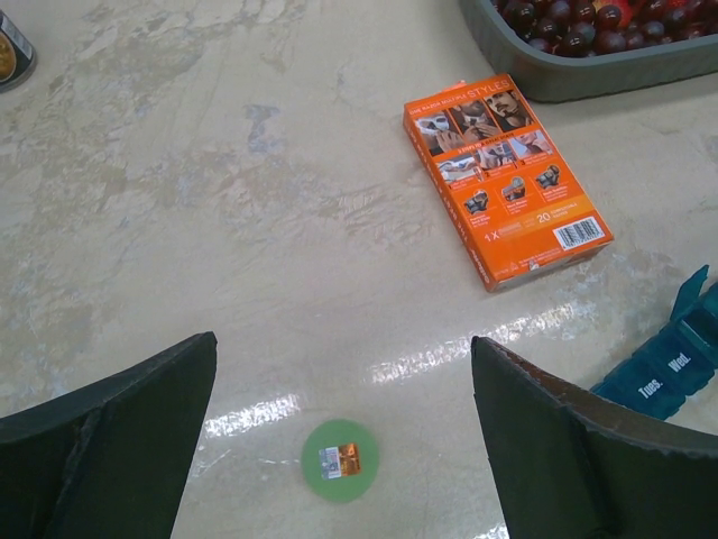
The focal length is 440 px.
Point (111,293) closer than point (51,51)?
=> Yes
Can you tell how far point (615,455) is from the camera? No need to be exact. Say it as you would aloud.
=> Six centimetres
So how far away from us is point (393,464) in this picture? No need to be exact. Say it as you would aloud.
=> Twenty-nine centimetres
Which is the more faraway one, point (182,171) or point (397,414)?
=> Point (182,171)
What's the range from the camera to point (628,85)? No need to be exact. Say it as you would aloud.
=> Thirty-nine centimetres
